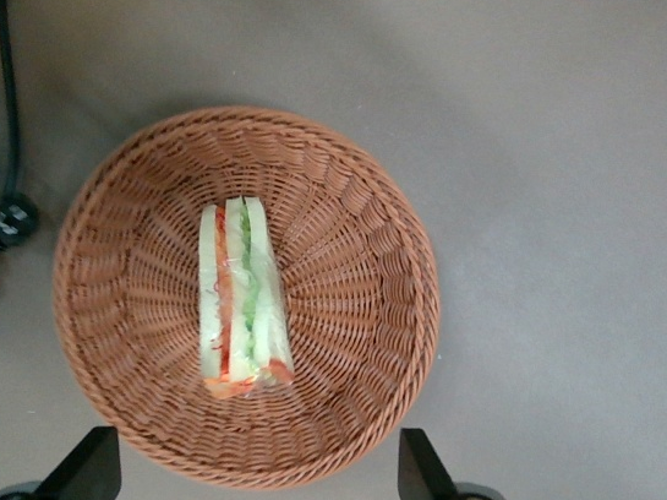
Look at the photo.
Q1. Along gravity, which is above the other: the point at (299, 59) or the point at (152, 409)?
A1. The point at (152, 409).

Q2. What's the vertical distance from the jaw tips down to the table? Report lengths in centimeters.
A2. About 24.3 cm.

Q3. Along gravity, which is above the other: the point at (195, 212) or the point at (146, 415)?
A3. The point at (146, 415).

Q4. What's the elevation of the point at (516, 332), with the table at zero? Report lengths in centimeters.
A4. About 0.0 cm.

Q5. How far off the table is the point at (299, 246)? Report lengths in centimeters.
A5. About 1.9 cm.

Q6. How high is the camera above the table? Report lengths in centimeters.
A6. About 39.2 cm.

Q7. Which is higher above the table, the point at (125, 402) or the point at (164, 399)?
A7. The point at (125, 402).

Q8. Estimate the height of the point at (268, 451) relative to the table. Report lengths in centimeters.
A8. About 3.6 cm.

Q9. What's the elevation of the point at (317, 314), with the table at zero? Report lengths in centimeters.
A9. About 2.0 cm.

